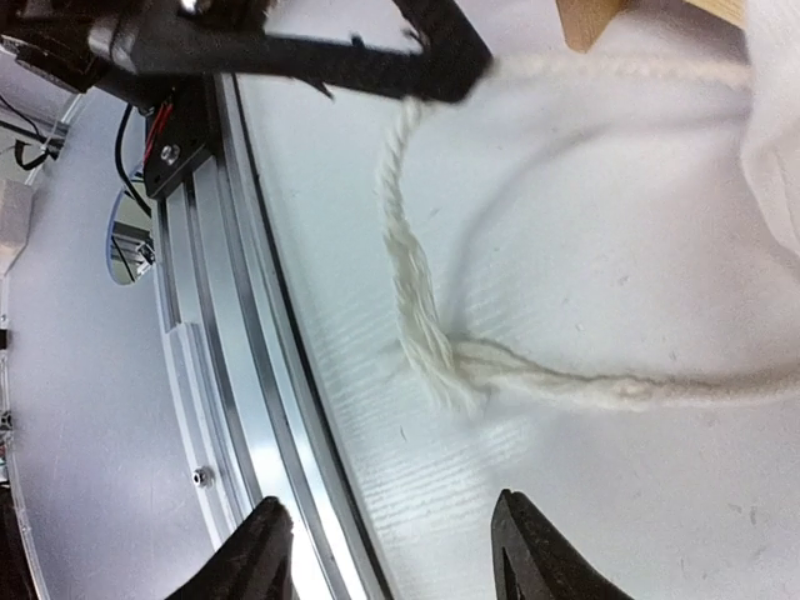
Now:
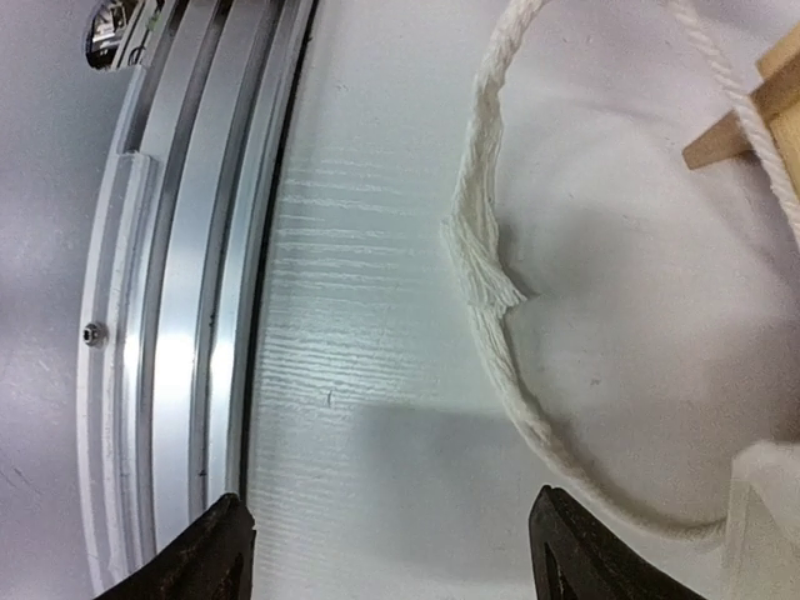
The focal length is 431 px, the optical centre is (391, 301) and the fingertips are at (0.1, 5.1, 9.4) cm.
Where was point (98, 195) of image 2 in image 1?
[166, 372]
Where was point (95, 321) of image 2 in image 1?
[200, 466]
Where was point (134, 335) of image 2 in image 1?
[232, 461]
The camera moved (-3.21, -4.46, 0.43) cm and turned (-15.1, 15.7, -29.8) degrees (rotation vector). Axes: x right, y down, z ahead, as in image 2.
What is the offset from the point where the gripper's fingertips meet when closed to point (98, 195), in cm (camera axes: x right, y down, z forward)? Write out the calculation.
In image 1: (166, 372)
Lens distortion: too large to triangulate
Depth ≈ 17.4 cm
Right of the camera ≈ -14.5 cm
Down from the camera ≈ -5.2 cm
From the fingertips = (right, down, depth) − fingertips = (-14.5, -5.2, 17.4) − (0.1, 5.1, 9.4) = (-14.6, -10.3, 8.0) cm
Between the fingers? no
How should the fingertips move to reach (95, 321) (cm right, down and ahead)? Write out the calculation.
In image 1: (200, 466)
Lens distortion: noticeable, but triangulation still works here
With the camera's turn undone = (200, 466) rotated by (15.1, -15.7, 29.8) degrees = (9, 203)
Parallax in y = 203 − 321 = -118 px
Pixels from centre = 203 − 301 = -98 px
Depth = (focal length × move down − pixels from centre × move ahead) / parallax = (431 × (-4.46) − (-98) × 0.43) / (-118) = (-1922.26 − (-42.14)) / (-118) = -1880.12 / (-118) = 15.9 cm
Right of the camera ≈ -13.1 cm
Down from the camera ≈ 0.9 cm
From the fingertips = (right, down, depth) − fingertips = (-13.1, 0.9, 15.9) − (0.1, 5.1, 9.4) = (-13.2, -4.2, 6.5) cm
Between the fingers? no
